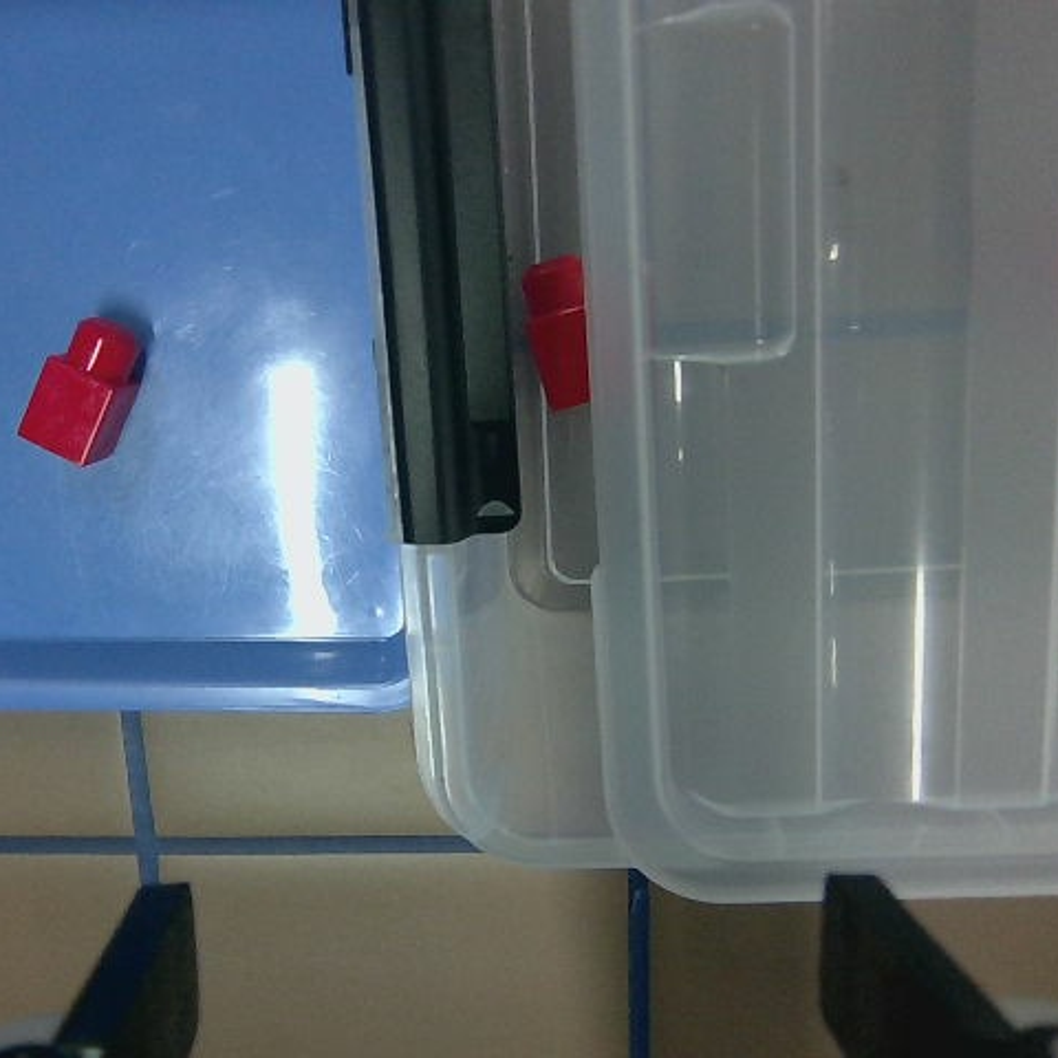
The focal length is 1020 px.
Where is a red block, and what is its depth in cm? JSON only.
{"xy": [87, 391], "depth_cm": 42.0}
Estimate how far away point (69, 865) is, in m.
0.507
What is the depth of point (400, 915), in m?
0.500
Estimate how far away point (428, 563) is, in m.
0.277
